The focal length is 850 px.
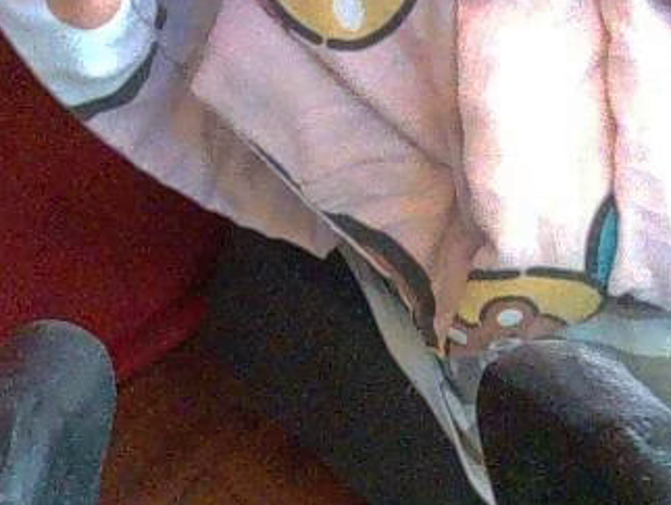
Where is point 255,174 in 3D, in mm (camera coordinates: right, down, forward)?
(-38, -35, 385)

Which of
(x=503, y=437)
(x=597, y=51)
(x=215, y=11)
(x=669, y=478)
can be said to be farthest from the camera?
(x=215, y=11)

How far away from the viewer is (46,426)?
0.07 metres

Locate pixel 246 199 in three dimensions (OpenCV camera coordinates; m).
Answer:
(-0.042, -0.024, 0.390)

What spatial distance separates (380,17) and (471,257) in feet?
0.30

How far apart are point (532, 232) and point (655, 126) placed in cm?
5.1

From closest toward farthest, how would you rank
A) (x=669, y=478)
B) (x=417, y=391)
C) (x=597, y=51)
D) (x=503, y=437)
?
(x=669, y=478)
(x=503, y=437)
(x=597, y=51)
(x=417, y=391)

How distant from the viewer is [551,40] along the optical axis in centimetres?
29.2

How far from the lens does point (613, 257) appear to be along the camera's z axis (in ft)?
0.97

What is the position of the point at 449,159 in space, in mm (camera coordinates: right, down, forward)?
(40, -33, 313)

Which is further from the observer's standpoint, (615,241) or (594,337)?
(594,337)

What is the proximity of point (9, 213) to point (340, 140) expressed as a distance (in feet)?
0.63

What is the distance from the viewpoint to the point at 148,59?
0.34 m

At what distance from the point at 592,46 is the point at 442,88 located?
5.0 centimetres

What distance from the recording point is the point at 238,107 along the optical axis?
1.075 feet

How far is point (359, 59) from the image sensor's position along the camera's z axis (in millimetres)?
313

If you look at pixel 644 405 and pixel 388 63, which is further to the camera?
pixel 388 63

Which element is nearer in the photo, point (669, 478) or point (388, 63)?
point (669, 478)

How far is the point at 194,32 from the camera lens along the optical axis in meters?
0.34

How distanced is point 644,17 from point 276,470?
18.26 inches

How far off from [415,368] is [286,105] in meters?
0.17

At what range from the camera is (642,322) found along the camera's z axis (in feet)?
1.12

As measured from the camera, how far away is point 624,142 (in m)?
0.29
